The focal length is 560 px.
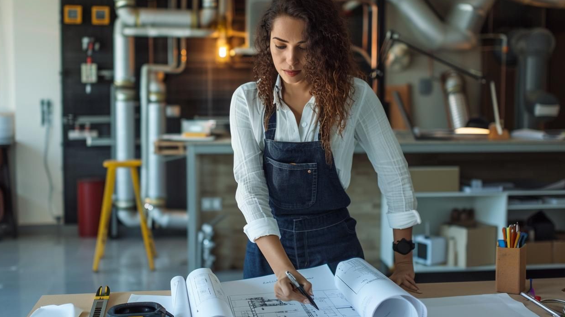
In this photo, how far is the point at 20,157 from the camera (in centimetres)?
557

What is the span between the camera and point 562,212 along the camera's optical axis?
4.22 metres

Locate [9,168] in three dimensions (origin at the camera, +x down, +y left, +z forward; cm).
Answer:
(9, 269, 554)

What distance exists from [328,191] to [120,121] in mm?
4179

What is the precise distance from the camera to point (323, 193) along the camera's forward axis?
59.2 inches

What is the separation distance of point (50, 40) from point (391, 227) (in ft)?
16.2

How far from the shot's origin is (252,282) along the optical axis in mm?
1316

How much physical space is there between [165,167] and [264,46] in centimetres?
407

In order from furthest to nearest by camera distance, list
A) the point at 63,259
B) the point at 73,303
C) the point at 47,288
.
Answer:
1. the point at 63,259
2. the point at 47,288
3. the point at 73,303

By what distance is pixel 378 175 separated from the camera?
57.9 inches

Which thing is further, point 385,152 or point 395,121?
point 395,121

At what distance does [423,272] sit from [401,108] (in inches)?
44.4

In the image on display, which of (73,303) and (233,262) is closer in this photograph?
(73,303)

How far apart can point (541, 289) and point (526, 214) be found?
305 cm

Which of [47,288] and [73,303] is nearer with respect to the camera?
[73,303]

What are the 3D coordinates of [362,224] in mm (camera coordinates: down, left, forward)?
(481, -578, 4088)

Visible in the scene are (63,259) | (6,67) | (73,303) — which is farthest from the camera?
(6,67)

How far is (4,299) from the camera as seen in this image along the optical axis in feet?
12.0

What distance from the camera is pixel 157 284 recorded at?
396 centimetres

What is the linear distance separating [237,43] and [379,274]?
15.4 feet

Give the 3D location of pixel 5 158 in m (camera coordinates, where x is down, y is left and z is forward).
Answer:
(0.00, 2.62, 5.33)

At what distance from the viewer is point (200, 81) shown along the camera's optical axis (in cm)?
560

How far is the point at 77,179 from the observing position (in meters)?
5.61
